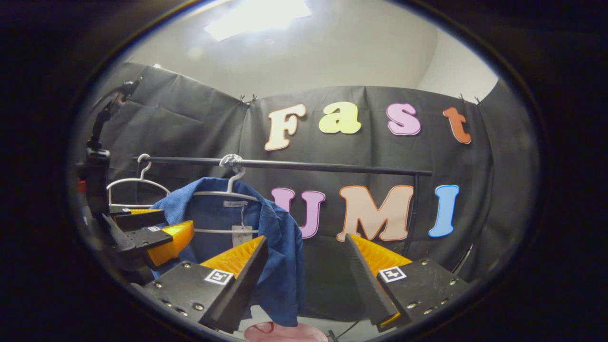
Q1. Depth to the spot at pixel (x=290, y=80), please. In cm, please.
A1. That's 115.0 cm.

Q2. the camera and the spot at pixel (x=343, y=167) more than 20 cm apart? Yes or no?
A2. Yes.

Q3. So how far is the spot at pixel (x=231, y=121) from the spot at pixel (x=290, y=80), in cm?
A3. approx 71.5 cm

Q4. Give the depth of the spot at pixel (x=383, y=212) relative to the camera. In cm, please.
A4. About 59.4 cm from the camera.

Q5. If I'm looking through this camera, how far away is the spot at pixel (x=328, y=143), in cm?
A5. I'd say 77.9 cm.

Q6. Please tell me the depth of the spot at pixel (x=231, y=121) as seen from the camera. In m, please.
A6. It's 0.981 m away.

